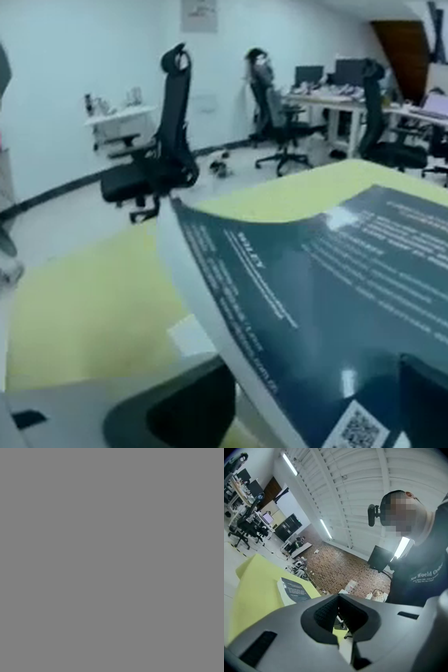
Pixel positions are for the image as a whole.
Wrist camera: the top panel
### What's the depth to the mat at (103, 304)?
Its depth is about 0.21 meters.

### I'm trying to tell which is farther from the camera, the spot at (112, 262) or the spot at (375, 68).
The spot at (375, 68) is farther.

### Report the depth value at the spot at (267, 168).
Roughly 2.60 meters from the viewpoint.

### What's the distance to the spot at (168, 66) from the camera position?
Estimated at 1.31 meters.

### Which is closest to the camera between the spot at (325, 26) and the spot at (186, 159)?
The spot at (186, 159) is closer to the camera.

